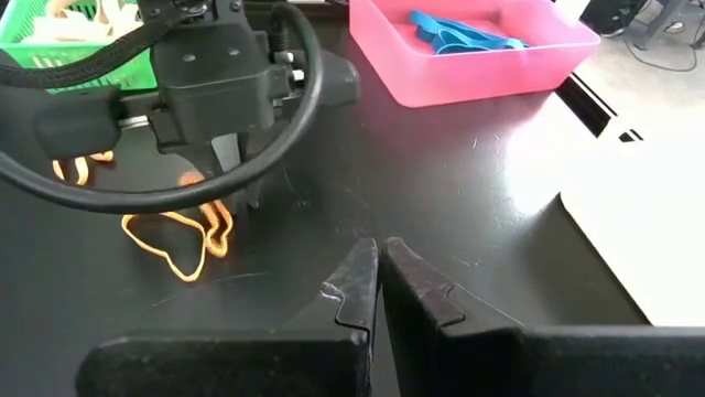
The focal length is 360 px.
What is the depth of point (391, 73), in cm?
37.8
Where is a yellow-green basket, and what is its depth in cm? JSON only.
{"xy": [52, 54], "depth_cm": 28.8}
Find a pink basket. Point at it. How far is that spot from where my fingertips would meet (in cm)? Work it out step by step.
Where the fingertips would meet: at (385, 257), depth ≈ 10.9 cm
Pink basket: at (426, 78), depth ≈ 35.2 cm
Forward = object depth − fingertip depth = 35.2 − 10.9 = 24.3 cm
Right of the fingertips ≈ 6.5 cm
Down from the fingertips ≈ -13.4 cm
Straight-line distance = √(forward² + right² + down²) = √(24.3² + 6.5² + (-13.4)²) = 28.5 cm
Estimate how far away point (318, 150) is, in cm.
32.8
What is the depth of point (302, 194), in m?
0.295
